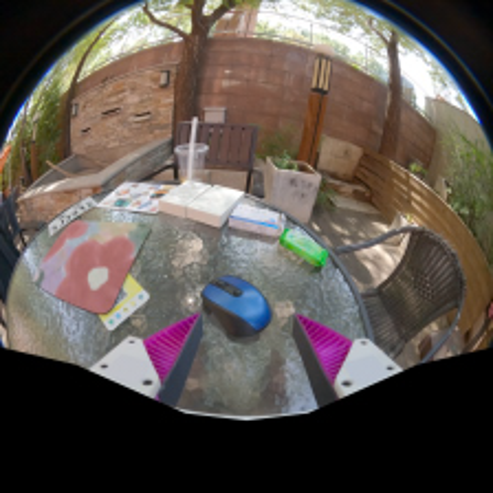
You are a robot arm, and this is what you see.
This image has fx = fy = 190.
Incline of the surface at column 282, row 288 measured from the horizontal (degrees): 0
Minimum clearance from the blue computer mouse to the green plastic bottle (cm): 12.5
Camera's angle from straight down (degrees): 50
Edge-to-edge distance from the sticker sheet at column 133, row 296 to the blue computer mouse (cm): 7.6
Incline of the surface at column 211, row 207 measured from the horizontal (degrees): 1
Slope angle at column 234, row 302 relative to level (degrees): 15
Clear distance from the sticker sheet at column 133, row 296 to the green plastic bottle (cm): 22.8
